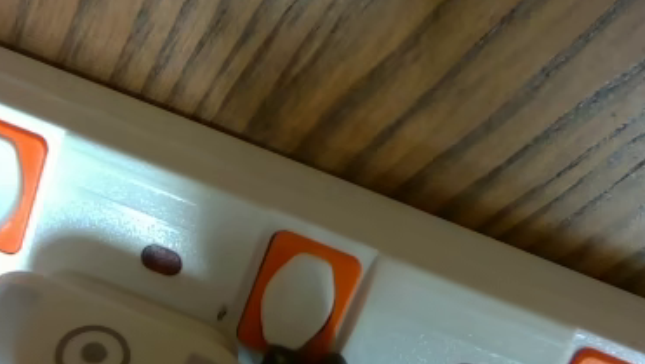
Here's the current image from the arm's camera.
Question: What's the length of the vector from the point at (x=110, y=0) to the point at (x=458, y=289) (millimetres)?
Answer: My estimate is 75 millimetres.

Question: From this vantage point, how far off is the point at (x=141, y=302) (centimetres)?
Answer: It's roughly 8.9 centimetres from the lens.

